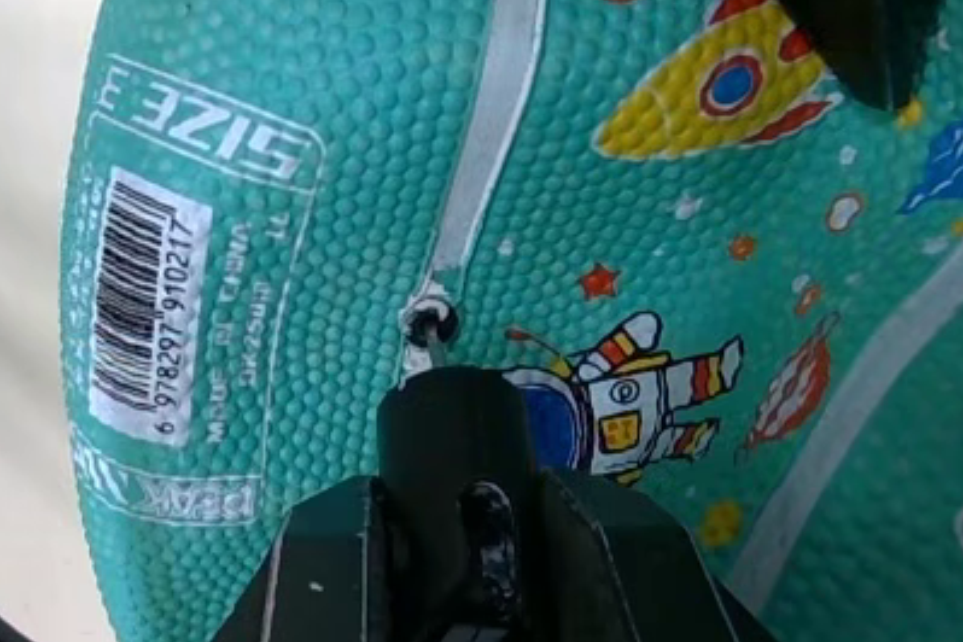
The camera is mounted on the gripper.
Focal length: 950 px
To pick up the white barcode label, how wide is it across? Measure in centimeters. Reply in plain English. Answer: Measured across, the white barcode label comes to 1.2 cm.
Quick one: depth of the white barcode label? Measure in centimeters. Reply in plain English. Answer: The camera is separated from the white barcode label by 10.9 cm.
Measure the limp teal ball to the white barcode label, straight line. Measure in centimeters. Reply in plain English. Answer: The distance of the limp teal ball from the white barcode label is about 6.8 cm.
real length of the white barcode label? Measure in centimeters. Reply in plain English. Answer: The object referred to as the white barcode label is roughly 3.1 cm long.
